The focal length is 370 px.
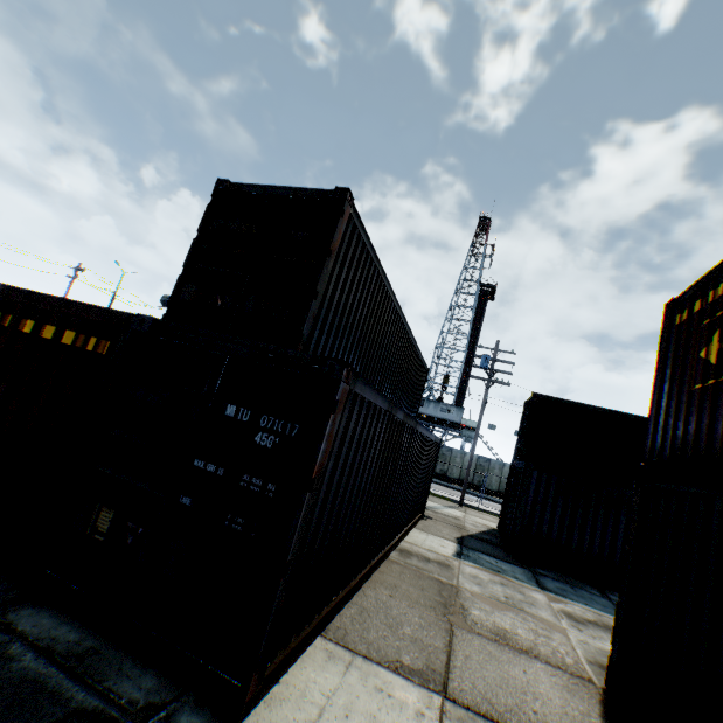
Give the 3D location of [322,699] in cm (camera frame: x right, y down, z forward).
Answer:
(-36, 312, 346)

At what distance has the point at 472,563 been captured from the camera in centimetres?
963

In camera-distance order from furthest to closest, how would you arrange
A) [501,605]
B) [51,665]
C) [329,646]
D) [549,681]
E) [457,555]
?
[457,555]
[501,605]
[549,681]
[329,646]
[51,665]

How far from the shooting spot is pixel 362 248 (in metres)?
7.11

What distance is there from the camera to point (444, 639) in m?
5.23

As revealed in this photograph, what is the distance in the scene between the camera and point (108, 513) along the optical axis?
12.4 feet

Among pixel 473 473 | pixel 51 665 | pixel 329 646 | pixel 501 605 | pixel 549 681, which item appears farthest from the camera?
pixel 473 473

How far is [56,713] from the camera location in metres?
2.63

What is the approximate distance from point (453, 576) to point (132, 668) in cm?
667

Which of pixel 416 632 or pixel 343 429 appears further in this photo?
pixel 416 632

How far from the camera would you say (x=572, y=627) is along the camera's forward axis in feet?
23.3

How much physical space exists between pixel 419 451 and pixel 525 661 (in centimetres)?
501

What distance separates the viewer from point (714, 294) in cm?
511

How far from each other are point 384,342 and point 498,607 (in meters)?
6.16

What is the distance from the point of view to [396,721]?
3440 mm

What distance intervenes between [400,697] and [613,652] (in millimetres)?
3502

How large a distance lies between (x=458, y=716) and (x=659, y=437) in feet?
15.6

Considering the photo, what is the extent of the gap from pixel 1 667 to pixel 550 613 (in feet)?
28.0

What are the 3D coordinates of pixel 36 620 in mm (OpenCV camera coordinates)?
(-2958, 2354, 3435)

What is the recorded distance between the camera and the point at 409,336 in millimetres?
12241

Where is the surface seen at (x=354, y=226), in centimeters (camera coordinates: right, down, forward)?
(-13, -239, 656)

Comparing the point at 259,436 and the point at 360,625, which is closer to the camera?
the point at 259,436

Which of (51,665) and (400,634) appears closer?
(51,665)
